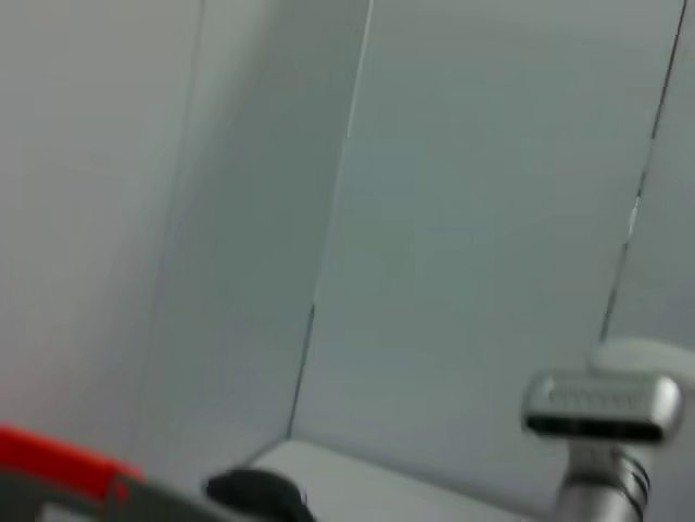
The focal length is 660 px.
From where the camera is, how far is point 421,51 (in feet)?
2.881

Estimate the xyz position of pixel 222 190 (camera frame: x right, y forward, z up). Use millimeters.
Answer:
(-120, 670, 76)

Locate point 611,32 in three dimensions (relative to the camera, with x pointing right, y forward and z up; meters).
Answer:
(0.331, 0.815, 0.285)

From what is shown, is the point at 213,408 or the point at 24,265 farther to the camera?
the point at 213,408

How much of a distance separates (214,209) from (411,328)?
0.364 m

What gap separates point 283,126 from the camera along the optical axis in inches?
30.13

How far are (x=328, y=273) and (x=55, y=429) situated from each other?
481mm

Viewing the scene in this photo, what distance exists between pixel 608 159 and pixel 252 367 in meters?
0.510

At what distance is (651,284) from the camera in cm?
82.7

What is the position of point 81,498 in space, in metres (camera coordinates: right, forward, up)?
(-0.151, 0.390, -0.136)

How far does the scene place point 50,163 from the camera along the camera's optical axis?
1.498 feet

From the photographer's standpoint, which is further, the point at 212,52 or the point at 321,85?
the point at 321,85

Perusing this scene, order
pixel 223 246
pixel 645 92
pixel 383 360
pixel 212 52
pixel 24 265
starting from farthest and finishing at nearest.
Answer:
1. pixel 383 360
2. pixel 645 92
3. pixel 223 246
4. pixel 212 52
5. pixel 24 265

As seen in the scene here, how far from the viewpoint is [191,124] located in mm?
598

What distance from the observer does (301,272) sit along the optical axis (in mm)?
894

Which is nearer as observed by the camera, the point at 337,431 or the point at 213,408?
the point at 213,408

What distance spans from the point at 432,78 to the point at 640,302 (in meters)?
0.389

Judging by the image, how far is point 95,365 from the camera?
0.545 metres

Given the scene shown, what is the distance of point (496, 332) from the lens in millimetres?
882

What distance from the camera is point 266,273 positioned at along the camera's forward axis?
80.4cm

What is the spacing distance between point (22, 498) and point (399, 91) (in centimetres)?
66.9

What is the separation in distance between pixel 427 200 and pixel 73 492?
611 millimetres

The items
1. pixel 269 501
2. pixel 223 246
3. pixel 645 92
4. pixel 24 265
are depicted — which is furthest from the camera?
pixel 645 92
